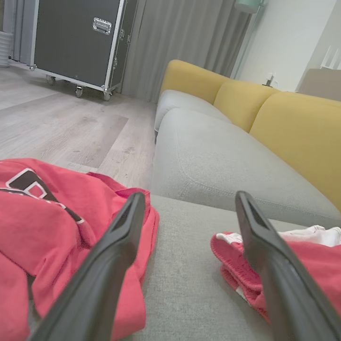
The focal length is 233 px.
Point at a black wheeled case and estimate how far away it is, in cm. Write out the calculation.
Location: (79, 43)
Endpoints: (35, 46), (116, 50)
Size in pixels = √((116 − 35)² + (50 − 46)²) = 81 px
Physical size ≈ 73.0 cm
Distance = focal length × physical size ÷ size in pixels = 233 × 73.0 ÷ 81 = 210.0 cm
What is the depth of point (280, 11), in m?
2.292
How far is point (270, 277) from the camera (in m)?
0.070
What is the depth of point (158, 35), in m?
3.078
